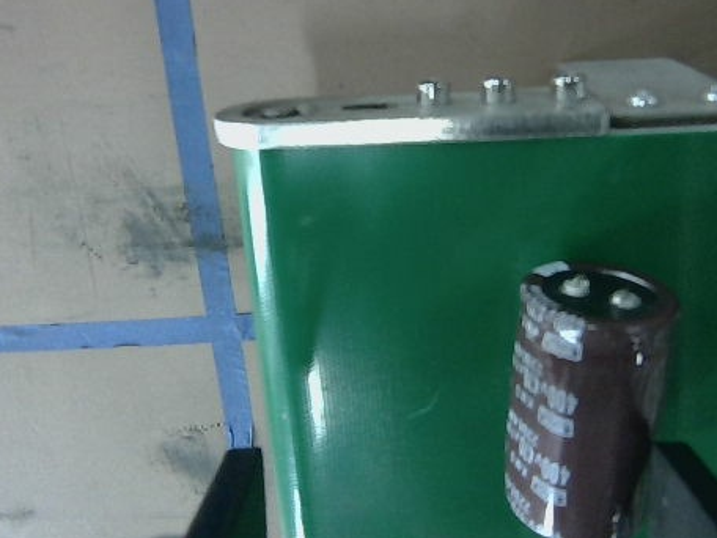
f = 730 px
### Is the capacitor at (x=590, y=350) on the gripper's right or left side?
right

